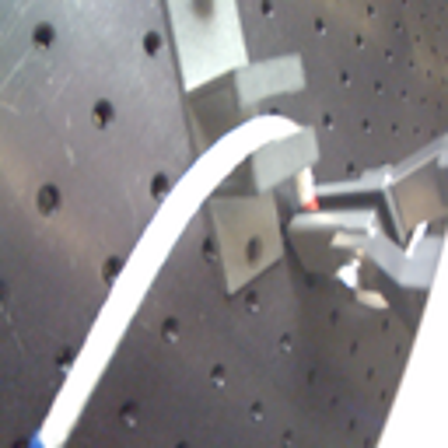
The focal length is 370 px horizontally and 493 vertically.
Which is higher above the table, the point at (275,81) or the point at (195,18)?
The point at (275,81).
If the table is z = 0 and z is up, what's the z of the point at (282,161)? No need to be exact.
3 centimeters.
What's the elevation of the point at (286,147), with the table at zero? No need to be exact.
3 centimeters.
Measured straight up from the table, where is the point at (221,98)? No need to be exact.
2 centimeters.
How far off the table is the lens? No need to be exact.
10 centimeters.
